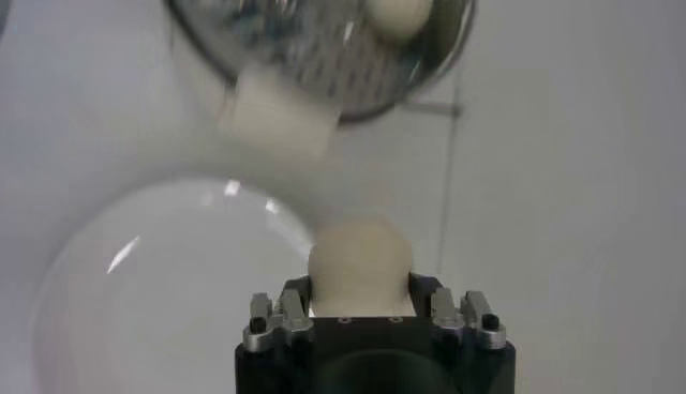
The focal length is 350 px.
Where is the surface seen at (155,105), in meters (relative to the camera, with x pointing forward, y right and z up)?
(0.416, -0.225, 0.116)

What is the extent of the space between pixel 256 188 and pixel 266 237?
64mm

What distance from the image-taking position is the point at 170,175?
41.7cm

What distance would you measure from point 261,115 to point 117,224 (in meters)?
0.225

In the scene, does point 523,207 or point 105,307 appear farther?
point 523,207

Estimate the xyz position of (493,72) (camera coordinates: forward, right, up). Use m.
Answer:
(0.657, 0.277, 0.246)

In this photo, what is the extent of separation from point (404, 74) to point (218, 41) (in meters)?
0.193

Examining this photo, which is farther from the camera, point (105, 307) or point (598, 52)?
point (598, 52)

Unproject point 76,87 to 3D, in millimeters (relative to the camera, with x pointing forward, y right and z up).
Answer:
(384, -296, 128)

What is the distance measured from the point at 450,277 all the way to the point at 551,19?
0.598m

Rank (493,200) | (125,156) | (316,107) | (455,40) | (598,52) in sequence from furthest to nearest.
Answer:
(598,52) > (493,200) > (125,156) > (455,40) > (316,107)

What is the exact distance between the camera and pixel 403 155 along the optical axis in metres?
0.562

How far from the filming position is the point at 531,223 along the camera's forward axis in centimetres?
66.9

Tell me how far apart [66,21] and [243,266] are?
1.101 ft

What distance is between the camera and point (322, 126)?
29.1cm

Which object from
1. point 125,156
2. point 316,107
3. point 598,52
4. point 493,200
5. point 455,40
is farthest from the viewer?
point 598,52

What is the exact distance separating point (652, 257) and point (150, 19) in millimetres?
1068

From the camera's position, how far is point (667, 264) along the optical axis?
2.694 feet

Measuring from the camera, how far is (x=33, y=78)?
1.211 ft

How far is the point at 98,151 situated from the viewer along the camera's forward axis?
0.388 metres

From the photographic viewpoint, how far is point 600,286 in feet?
2.415

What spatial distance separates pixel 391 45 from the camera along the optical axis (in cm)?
38.6

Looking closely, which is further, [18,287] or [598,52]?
[598,52]
